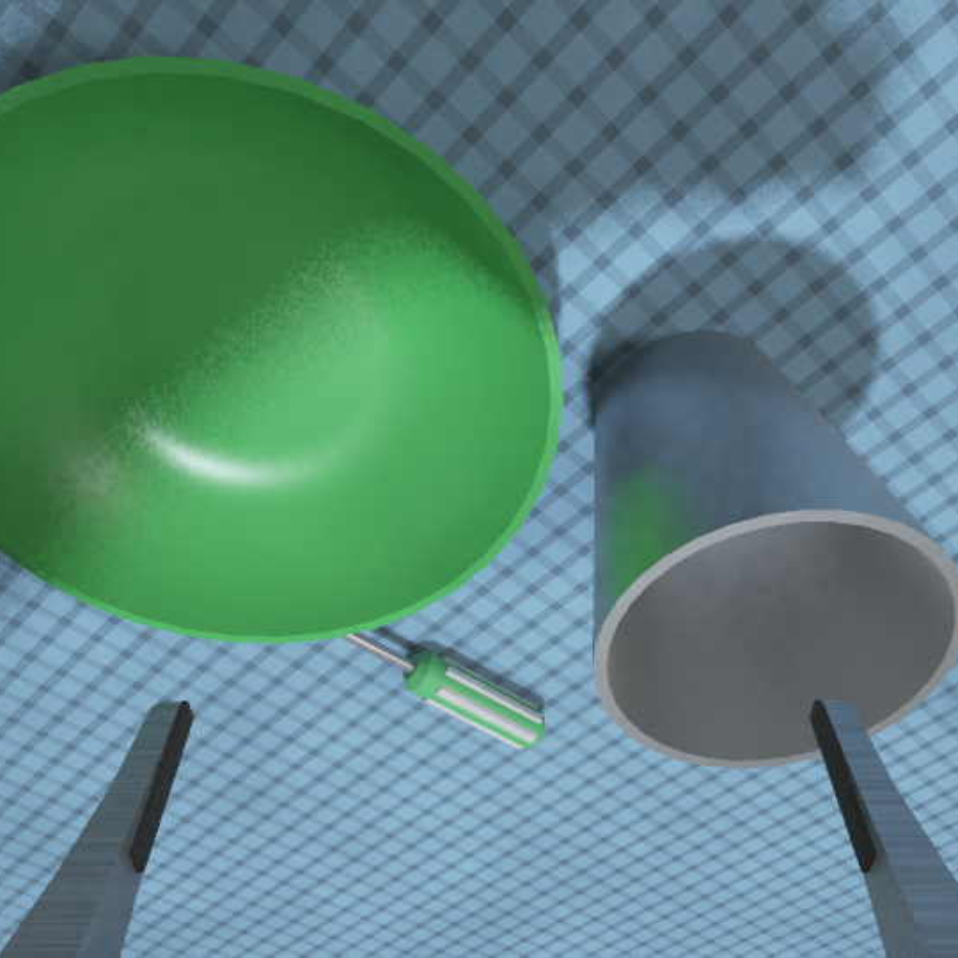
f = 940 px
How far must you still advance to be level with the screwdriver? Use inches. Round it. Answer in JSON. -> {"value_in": 5}
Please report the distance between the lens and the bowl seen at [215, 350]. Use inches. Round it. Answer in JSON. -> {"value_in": 10}
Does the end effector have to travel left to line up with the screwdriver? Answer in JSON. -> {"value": true}
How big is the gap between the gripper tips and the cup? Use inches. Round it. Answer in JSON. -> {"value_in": 5}
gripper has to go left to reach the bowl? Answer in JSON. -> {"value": true}
